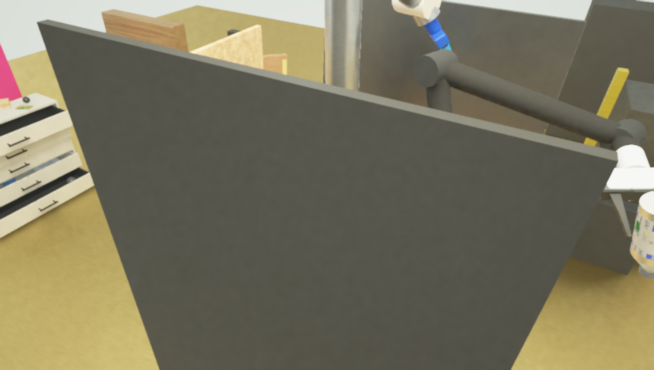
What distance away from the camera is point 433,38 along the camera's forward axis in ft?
4.14

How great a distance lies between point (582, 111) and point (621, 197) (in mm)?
217

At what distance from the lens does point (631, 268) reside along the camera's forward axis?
228.5 centimetres

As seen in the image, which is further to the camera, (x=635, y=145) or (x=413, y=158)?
(x=635, y=145)

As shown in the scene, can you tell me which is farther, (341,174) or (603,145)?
(603,145)

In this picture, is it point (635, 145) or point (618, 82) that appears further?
point (618, 82)

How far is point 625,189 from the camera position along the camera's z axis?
82.2 centimetres

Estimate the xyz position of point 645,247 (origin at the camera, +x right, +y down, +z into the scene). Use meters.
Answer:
(0.534, 0.104, 0.713)

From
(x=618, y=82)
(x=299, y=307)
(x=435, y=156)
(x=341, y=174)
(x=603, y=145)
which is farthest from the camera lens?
(x=618, y=82)

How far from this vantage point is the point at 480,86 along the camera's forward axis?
924 millimetres

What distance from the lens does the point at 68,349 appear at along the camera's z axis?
72.82 inches

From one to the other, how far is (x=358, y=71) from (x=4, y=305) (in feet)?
6.92

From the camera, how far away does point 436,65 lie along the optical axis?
89.3 centimetres

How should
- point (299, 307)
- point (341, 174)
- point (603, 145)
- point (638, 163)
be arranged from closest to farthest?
point (341, 174), point (299, 307), point (638, 163), point (603, 145)

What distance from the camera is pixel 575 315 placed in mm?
2089

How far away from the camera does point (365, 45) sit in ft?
5.12

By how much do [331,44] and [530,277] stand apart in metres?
0.59

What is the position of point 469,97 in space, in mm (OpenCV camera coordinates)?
(496, -305, 1483)

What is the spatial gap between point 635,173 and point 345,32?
25.10 inches

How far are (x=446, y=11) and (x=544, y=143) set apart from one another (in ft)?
3.61

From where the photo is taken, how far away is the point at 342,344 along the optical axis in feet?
2.50

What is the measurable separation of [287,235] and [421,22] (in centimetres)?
86.8

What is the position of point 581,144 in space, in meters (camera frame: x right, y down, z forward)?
(0.252, -0.040, 0.421)
